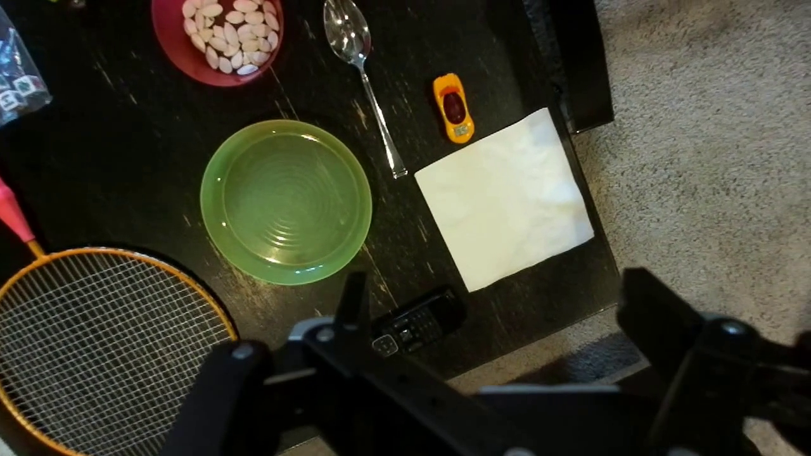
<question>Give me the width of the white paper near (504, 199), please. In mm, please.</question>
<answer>~167 mm.</answer>
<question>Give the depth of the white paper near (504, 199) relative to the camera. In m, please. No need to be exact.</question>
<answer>~0.54 m.</answer>
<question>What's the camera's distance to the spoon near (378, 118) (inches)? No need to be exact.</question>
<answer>~20 in.</answer>
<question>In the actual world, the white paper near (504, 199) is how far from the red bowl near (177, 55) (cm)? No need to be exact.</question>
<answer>~38 cm.</answer>
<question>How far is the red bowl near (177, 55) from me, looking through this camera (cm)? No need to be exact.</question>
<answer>~48 cm.</answer>
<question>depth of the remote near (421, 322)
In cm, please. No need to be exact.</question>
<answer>~57 cm.</answer>
